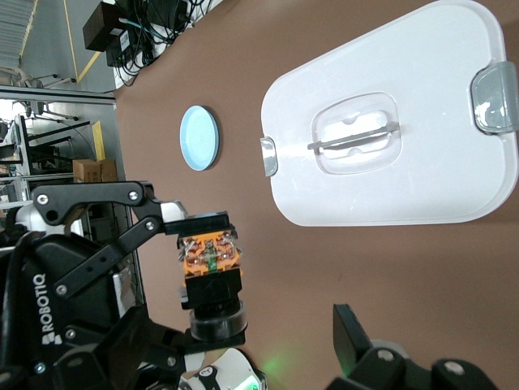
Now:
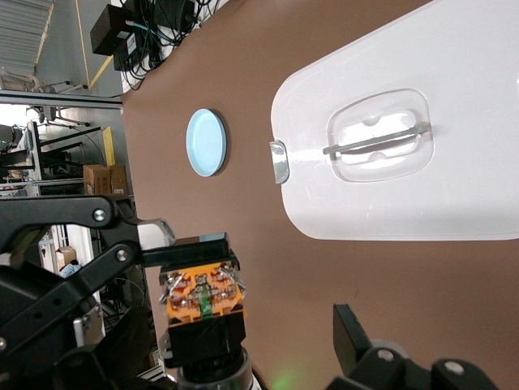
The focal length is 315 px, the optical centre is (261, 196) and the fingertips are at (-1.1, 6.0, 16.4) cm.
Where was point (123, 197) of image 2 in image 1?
[148, 183]
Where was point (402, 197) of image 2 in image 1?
[376, 188]
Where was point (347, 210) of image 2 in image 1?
[329, 199]
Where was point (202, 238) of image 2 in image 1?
[208, 214]
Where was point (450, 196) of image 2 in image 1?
[415, 185]
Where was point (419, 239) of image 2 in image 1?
[390, 223]
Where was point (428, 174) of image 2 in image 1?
[397, 167]
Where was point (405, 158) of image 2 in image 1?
[378, 153]
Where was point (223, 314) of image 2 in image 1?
[225, 269]
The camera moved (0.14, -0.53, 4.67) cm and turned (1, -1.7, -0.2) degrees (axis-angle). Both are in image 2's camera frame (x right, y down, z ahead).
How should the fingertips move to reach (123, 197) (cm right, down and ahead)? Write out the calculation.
In image 1: (148, 183)
Lens distortion: small
Corrected for the turn = (148, 183) rotated by (-1, 1.7, 0.2) degrees = (159, 188)
Disparity in x = 159 - 123 = 36 px
Pixels from centre = 159 - 261 = -102 px
Depth = (focal length * move right - pixels from centre * move ahead) / disparity = (315 * 0.14 - (-102) * 4.67) / 36 = (44.1 - (-476.34)) / 36 = 520.44 / 36 = 14.5 cm
Right of the camera = (x - centre x) * depth / focal length = (123 - 261) * 14.5 / 315 = -6.4 cm
Down from the camera = (y - centre y) * depth / focal length = (197 - 196) * 14.5 / 315 = 0.0 cm
From the fingertips = (right, down, depth) - fingertips = (-6.4, 0.0, 14.5) - (-1.1, 6.0, 16.4) = (-5.3, -6.0, -1.9) cm
Between the fingers? no
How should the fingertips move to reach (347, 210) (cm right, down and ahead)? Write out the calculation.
In image 1: (329, 199)
Lens distortion: small
Corrected for the turn = (329, 199) rotated by (-1, 1.7, 0.2) degrees = (339, 205)
Disparity in x = 339 - 347 = -8 px, too small to triangulate
Estimated depth ~ 40.0 cm
Right of the camera = (x - centre x) * depth / focal length = (347 - 261) * 40.0 / 315 = 10.9 cm
Down from the camera = (y - centre y) * depth / focal length = (210 - 196) * 40.0 / 315 = 1.8 cm
From the fingertips = (right, down, depth) - fingertips = (10.9, 1.8, 40.0) - (-1.1, 6.0, 16.4) = (12.0, -4.2, 23.6) cm
Between the fingers? no
